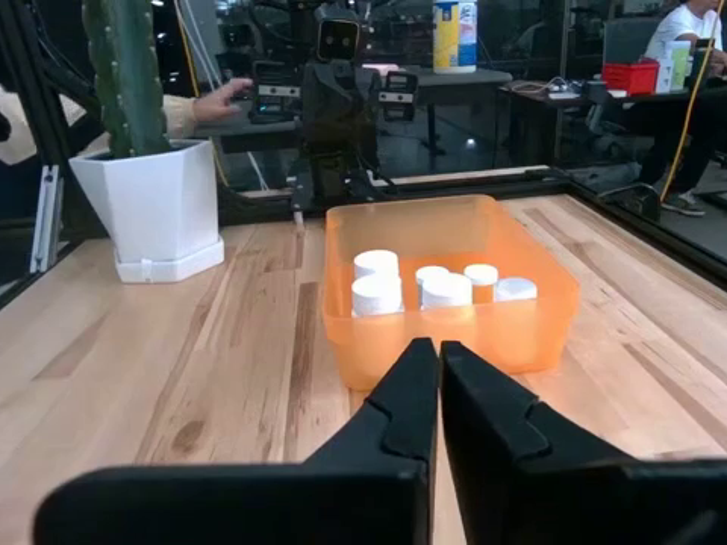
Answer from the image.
<question>Which is the more distant of the spot at pixel [90, 329] and the spot at pixel [502, 199]?</question>
<answer>the spot at pixel [502, 199]</answer>
<question>Estimate depth: the spot at pixel [218, 412].</question>
<answer>0.359 metres</answer>
<question>how far away is the spot at pixel [708, 156] from the camera in this shot</question>
<answer>2.639 metres</answer>
<question>How much farther away does the spot at pixel [515, 40] sit than the spot at pixel [258, 426]?</question>
<answer>2.757 metres</answer>
<question>Where along the depth axis is the spot at pixel [553, 321], counting from the camera?</question>
<answer>0.345 metres</answer>
<question>Estimate the distance that separates the spot at pixel [258, 426] and the spot at pixel [502, 199].</question>
<answer>0.549 metres</answer>
